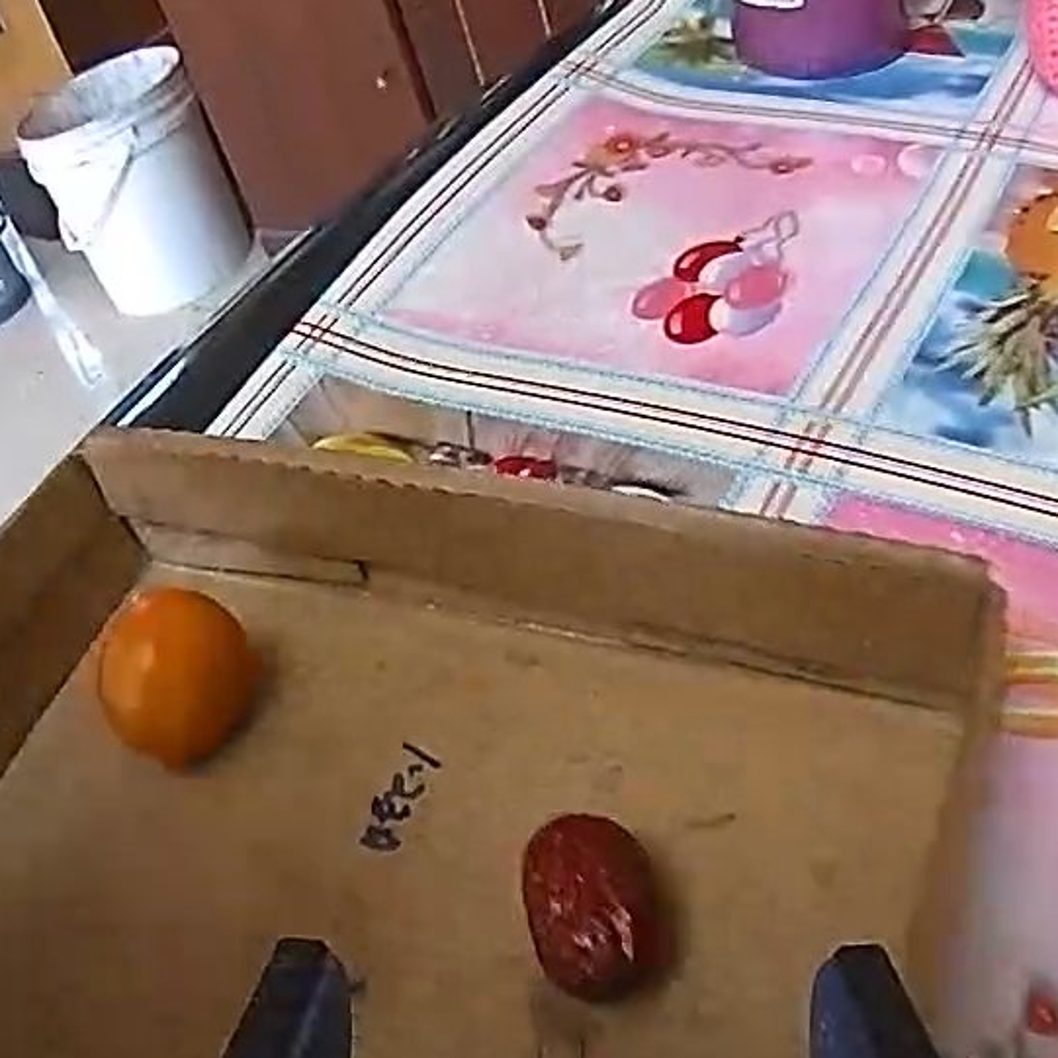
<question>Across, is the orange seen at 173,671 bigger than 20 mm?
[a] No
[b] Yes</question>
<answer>[b] Yes</answer>
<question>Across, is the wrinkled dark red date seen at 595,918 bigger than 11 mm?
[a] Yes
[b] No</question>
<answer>[a] Yes</answer>
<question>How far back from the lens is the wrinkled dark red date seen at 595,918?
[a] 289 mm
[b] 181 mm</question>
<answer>[b] 181 mm</answer>
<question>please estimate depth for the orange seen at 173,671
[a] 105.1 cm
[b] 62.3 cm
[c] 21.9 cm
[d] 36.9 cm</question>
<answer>[c] 21.9 cm</answer>
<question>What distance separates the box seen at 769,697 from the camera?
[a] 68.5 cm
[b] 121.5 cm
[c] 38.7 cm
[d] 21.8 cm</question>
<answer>[d] 21.8 cm</answer>
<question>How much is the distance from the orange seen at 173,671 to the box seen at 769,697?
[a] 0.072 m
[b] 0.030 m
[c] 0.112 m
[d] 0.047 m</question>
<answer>[c] 0.112 m</answer>
